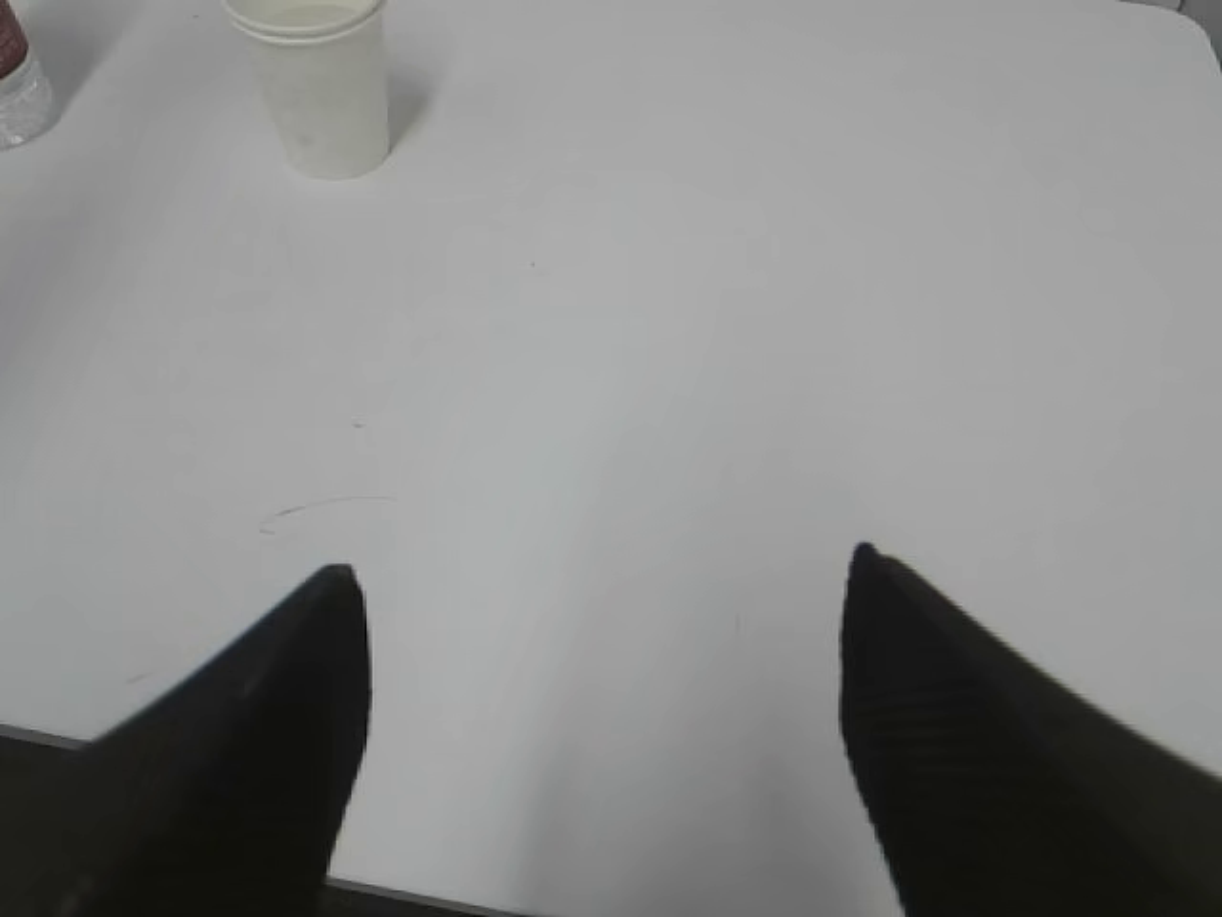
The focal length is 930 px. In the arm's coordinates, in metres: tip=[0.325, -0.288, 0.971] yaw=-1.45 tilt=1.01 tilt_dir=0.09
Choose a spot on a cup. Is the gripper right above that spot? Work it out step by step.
Cup: pixel (316, 81)
Spot straight below the gripper: (564, 872)
Gap right in the picture ≈ -0.119 m
Gap up in the picture ≈ 0.325 m
Picture right, in the arm's axes = (cos(yaw), sin(yaw)) = (cos(-1.45), sin(-1.45)) = (0.121, -0.993)
Picture up, in the arm's axes = (-sin(yaw), cos(yaw)) = (0.993, 0.121)
Move = gap right * picture right + gap up * picture up = -0.119 * (0.121, -0.993) + 0.325 * (0.993, 0.121) = (0.308, 0.157) m
New position = tip + move = (0.325, -0.288) + (0.308, 0.157) = (0.633, -0.131) m
Length of the move = sqrt(0.308^2 + 0.157^2) = 0.346 m
Lined up (within 0.02 m)? 0.346 >= 0.02, so no
